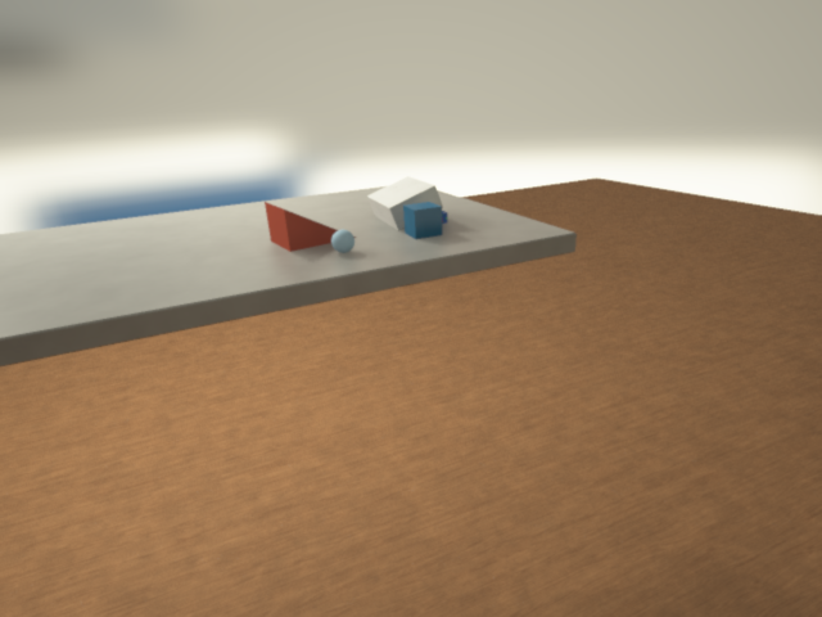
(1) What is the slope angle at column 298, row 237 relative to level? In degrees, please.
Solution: 90°
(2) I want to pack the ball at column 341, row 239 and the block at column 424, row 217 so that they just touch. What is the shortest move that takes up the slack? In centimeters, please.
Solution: 9.5 centimeters
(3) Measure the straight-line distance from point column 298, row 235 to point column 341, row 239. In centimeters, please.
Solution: 7.8 centimeters
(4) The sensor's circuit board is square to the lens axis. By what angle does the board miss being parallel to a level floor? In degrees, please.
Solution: 67°
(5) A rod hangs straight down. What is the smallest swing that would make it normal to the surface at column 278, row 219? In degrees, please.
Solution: 90°
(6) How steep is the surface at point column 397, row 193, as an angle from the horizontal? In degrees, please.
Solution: 18°
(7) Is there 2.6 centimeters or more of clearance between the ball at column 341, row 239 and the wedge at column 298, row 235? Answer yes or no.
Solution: yes
